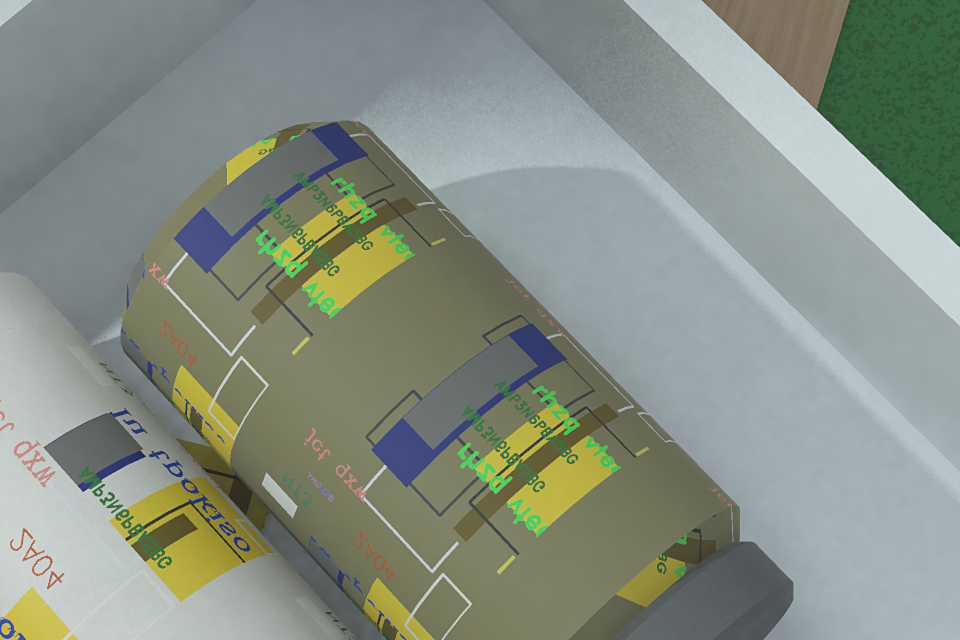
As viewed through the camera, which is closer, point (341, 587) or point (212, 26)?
point (341, 587)

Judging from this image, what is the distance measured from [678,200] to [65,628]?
0.174 metres

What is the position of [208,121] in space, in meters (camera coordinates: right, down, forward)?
(-0.062, -0.045, 0.584)

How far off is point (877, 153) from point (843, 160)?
0.084m

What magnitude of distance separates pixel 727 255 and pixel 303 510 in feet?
0.402

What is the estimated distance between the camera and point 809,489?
553 millimetres

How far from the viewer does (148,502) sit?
49.7 centimetres

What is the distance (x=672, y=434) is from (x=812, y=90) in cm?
8.8

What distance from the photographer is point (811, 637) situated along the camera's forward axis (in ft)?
1.782

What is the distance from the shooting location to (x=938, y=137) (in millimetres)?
581

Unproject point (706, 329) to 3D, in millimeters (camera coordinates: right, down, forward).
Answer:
(50, 2, 565)

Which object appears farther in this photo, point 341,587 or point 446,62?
point 446,62

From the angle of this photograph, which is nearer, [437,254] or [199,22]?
[437,254]

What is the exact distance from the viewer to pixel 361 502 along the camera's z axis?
0.493m

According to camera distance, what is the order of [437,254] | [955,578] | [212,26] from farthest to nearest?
[212,26], [955,578], [437,254]

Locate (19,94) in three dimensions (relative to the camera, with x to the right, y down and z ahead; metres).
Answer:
(-0.097, -0.048, 0.542)

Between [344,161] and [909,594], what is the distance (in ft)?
0.498

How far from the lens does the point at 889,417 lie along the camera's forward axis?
0.557 metres

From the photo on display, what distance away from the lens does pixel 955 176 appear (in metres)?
0.578

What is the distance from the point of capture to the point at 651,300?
1.861 feet

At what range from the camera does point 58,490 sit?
1.617ft

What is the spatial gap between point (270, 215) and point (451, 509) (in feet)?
0.226

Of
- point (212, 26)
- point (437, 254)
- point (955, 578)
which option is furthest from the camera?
point (212, 26)
